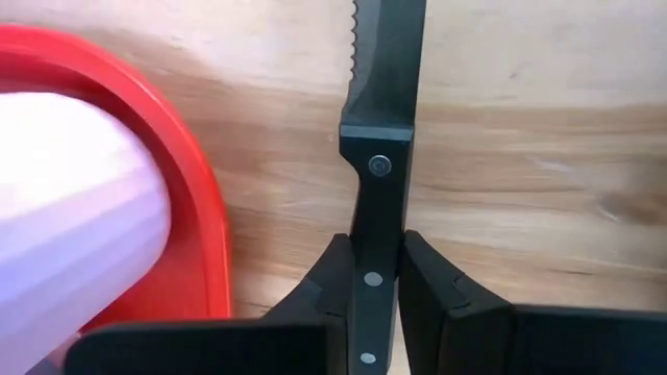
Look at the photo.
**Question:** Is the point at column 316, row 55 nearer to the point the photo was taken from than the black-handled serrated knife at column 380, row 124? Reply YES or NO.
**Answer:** NO.

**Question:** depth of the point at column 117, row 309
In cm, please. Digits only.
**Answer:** 17.1

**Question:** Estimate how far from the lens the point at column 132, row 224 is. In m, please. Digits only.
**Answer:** 0.117

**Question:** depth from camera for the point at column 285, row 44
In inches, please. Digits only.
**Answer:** 4.7

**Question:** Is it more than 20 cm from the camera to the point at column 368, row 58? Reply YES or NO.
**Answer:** NO.

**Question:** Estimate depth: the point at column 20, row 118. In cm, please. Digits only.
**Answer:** 9.9

